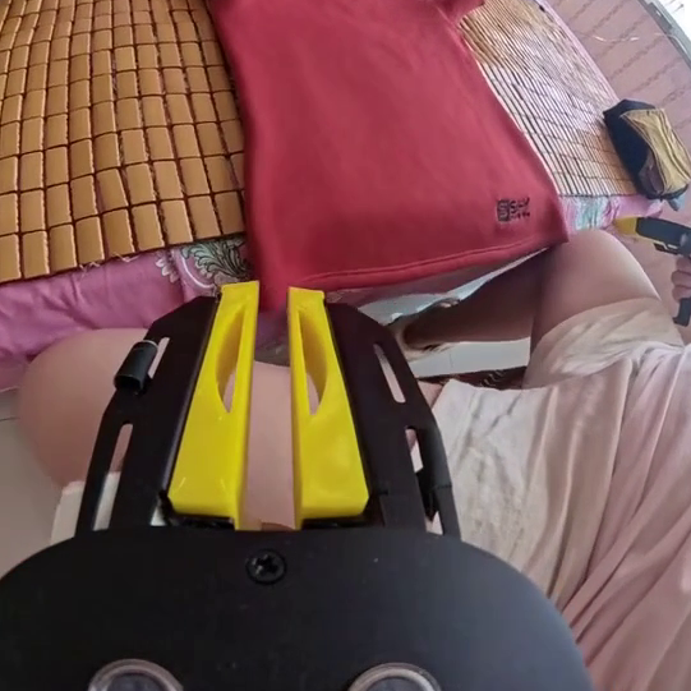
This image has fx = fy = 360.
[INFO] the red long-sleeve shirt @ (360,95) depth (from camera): 33.7 cm.
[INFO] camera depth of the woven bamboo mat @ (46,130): 19.8 cm.
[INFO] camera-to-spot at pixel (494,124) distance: 42.9 cm.
